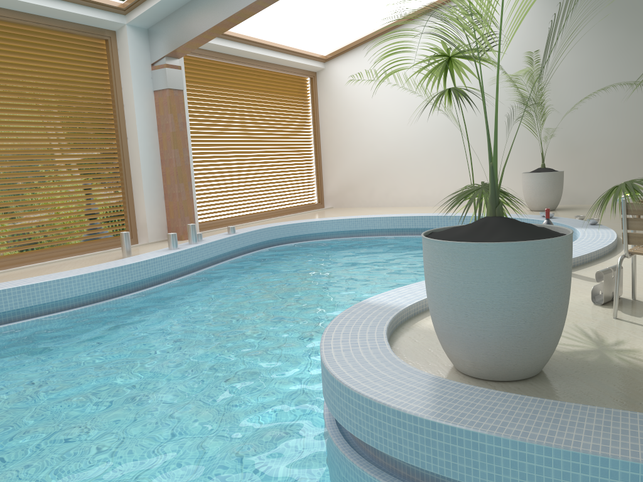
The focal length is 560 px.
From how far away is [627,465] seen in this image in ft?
5.42

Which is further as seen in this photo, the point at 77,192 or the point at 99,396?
the point at 77,192

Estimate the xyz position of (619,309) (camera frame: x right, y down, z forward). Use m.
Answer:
(1.84, 0.42, 3.44)

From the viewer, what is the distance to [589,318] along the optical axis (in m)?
3.30

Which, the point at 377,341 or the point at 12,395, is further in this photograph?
the point at 12,395

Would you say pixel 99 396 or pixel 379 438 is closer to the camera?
pixel 379 438

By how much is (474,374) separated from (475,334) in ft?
0.78

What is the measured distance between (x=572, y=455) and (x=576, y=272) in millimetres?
3144

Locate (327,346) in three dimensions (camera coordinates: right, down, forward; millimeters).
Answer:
(30, 538, 2830)

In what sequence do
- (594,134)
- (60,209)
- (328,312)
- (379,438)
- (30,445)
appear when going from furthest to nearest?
(594,134) > (60,209) > (328,312) > (30,445) > (379,438)

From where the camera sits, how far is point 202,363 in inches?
145

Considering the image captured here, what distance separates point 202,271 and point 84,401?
3.93 meters

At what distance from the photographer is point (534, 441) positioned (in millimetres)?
1784

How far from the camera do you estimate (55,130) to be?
24.0 ft

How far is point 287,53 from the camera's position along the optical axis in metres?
10.9

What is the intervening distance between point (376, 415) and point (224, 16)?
6.39 meters

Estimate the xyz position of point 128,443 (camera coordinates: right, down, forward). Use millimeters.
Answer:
(-918, 963, 2648)

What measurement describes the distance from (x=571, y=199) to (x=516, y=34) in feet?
10.3

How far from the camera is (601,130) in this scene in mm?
9589

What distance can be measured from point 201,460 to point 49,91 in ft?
20.8

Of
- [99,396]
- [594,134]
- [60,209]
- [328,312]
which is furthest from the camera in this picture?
[594,134]

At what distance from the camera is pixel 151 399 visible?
315cm

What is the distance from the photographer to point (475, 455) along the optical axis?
1.90 meters
